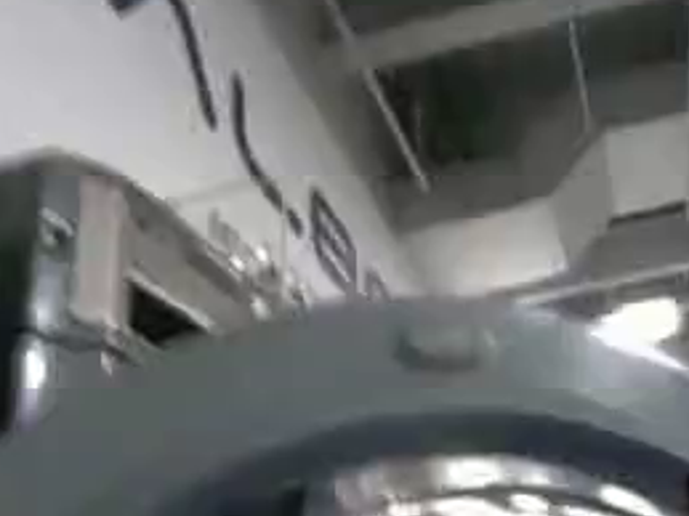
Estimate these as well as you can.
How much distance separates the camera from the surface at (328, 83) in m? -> approximately 4.69 m
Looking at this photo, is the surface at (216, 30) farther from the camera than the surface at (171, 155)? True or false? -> true
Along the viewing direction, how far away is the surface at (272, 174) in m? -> approximately 3.56 m
